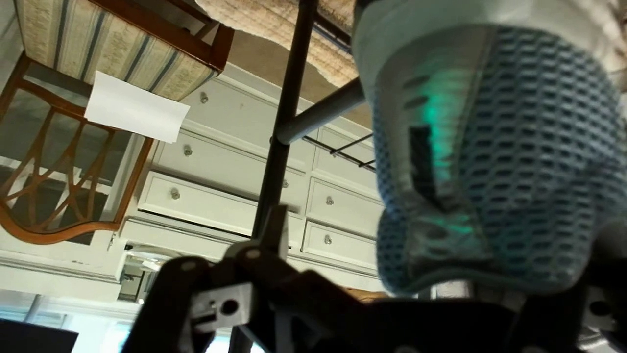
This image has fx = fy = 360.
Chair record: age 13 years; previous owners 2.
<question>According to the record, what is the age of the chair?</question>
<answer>13 years</answer>
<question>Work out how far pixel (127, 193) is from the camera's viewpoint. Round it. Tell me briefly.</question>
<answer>I'd say 4 ft.</answer>
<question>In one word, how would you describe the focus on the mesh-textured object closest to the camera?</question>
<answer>Blurry</answer>
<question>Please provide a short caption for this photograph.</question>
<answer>A tilted view of a room shows a wooden chair and a chest of drawers behind a dark metal frame and a close-up mesh-textured item.</answer>
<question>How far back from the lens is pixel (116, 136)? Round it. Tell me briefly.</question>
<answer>Estimated at 4 ft.</answer>
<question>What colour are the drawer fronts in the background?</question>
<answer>White</answer>
